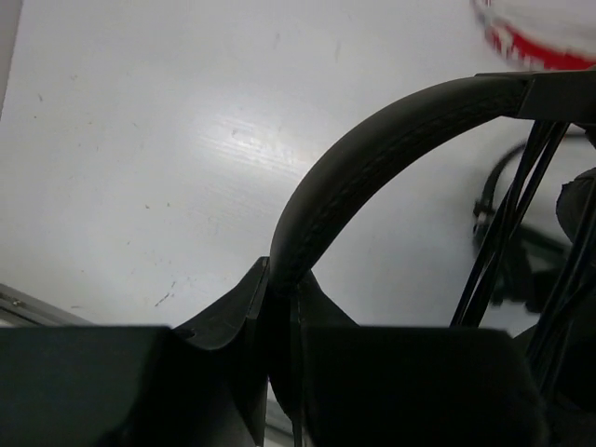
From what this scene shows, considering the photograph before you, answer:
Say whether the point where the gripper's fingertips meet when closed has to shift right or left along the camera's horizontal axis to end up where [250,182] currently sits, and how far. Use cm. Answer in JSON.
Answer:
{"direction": "left", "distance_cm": 4.4}

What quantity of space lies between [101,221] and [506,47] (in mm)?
452

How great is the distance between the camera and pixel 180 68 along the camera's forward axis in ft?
1.281

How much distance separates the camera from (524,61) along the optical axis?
0.317m

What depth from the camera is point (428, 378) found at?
0.103 feet

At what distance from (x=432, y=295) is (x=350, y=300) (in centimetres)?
8.3

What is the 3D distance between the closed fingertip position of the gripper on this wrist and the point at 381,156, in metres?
0.072

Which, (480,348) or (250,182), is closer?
(480,348)

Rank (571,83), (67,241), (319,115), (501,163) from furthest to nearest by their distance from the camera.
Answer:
(67,241), (319,115), (501,163), (571,83)

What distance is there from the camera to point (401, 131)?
0.091m

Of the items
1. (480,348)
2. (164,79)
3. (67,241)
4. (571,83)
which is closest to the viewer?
(480,348)

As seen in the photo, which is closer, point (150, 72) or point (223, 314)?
point (223, 314)

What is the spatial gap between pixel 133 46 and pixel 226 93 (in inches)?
4.74

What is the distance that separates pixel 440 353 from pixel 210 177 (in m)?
0.386

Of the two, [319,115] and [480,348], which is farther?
[319,115]

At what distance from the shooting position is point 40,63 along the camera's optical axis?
16.46 inches

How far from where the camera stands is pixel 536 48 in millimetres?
308

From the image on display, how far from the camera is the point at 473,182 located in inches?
13.83

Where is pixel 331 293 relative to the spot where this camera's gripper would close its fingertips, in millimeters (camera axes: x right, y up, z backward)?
(41, -54, -238)

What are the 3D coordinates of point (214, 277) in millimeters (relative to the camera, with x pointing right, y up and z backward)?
(-93, -56, -409)

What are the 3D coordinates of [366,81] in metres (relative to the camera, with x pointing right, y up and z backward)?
(0.067, 0.143, -0.359)

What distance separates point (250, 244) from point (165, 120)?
0.165 metres

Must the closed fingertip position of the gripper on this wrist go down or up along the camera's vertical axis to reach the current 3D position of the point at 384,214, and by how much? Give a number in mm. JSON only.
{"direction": "up", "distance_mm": 29}

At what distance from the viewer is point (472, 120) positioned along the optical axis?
9.0 centimetres

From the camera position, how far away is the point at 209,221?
40.3 cm

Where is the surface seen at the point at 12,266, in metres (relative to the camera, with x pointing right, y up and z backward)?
(-0.359, -0.050, -0.454)

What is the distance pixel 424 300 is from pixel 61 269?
1.389ft
